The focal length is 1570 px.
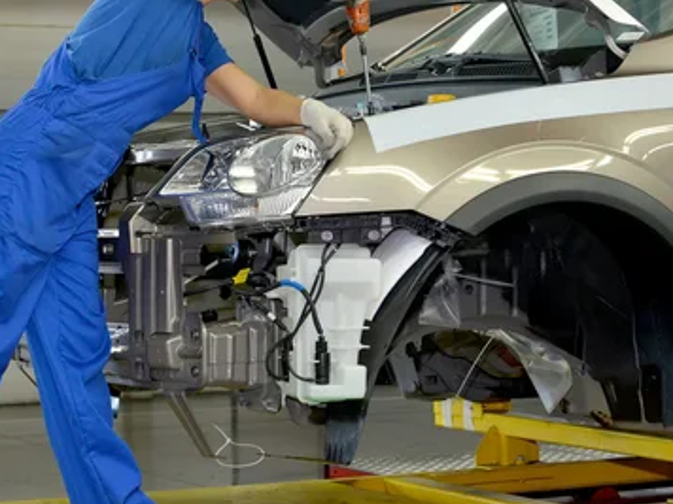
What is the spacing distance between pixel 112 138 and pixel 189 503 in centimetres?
133

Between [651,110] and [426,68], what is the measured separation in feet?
2.52

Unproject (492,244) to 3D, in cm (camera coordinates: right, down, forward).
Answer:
(42, -2, 426)

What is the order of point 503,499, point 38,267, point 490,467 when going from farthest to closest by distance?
1. point 490,467
2. point 503,499
3. point 38,267

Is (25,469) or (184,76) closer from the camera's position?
(184,76)

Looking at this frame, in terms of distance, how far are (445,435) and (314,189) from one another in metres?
5.83

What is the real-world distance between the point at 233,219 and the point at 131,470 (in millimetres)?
642

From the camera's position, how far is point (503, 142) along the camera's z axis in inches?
151

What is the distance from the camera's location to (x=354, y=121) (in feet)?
12.4

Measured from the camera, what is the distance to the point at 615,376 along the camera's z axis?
4363mm

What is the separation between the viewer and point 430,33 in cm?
538

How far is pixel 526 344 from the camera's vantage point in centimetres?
444

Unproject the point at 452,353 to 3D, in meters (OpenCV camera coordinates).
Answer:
(0.36, 0.32, 4.89)

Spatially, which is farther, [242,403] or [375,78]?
[375,78]

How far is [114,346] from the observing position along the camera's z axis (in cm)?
386

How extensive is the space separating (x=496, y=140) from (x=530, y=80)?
0.38 m

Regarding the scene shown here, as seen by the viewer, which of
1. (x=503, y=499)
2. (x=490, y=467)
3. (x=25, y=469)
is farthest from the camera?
(x=25, y=469)

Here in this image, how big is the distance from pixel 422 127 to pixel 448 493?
1327 mm

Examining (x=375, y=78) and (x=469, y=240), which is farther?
(x=375, y=78)

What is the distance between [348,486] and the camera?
491 cm

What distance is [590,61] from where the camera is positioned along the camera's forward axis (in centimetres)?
422

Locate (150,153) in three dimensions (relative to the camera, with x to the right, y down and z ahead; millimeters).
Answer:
(-475, -251, 3982)

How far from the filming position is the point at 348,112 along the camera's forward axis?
162 inches
